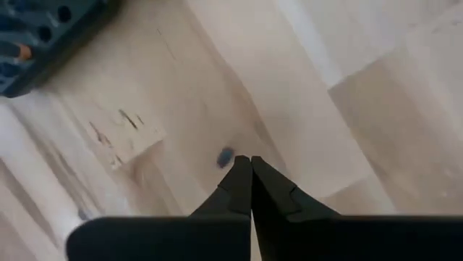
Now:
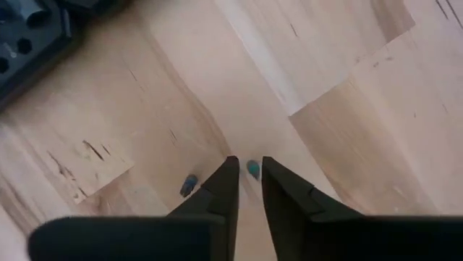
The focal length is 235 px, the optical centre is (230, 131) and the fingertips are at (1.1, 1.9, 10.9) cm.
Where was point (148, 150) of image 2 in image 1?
[181, 122]
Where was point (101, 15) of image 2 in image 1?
out of view
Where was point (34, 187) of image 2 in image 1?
[77, 153]
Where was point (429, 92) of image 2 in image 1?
out of view
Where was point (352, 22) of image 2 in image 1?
out of view
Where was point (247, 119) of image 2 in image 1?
[283, 93]
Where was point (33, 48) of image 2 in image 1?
[72, 16]
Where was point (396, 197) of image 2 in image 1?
[444, 181]
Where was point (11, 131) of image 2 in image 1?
[55, 98]
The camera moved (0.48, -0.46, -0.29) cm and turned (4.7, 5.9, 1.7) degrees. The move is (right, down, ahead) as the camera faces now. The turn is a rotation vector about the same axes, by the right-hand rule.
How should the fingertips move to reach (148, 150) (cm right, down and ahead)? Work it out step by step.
In image 1: (181, 122)
Lens distortion: small
With the camera's turn undone = (181, 122) rotated by (-4.7, -5.9, -1.7) degrees = (155, 143)
Shift in x = 155 − 148 = 7 px, too small to triangulate
Depth ≈ 13.6 cm
Right of the camera = (x − centre x) × depth / focal length = (148 − 230) × 13.6 / 235 = -4.7 cm
Down from the camera = (y − centre y) × depth / focal length = (150 − 131) × 13.6 / 235 = 1.1 cm
From the fingertips = (right, down, depth) − fingertips = (-4.7, 1.1, 13.6) − (1.1, 1.9, 10.9) = (-5.8, -0.8, 2.7) cm
Between the fingers? no
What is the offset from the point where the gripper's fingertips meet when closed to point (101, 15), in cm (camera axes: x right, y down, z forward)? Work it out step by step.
In image 1: out of view, so can't triangulate
Depth ≈ 12.1 cm
Right of the camera = (x − centre x) × depth / focal length = (101 − 230) × 12.1 / 235 = -6.6 cm
Down from the camera = (y − centre y) × depth / focal length = (15 − 131) × 12.1 / 235 = -6.0 cm
From the fingertips = (right, down, depth) − fingertips = (-6.6, -6.0, 12.1) − (1.1, 1.9, 10.9) = (-7.7, -7.9, 1.2) cm
Between the fingers? no
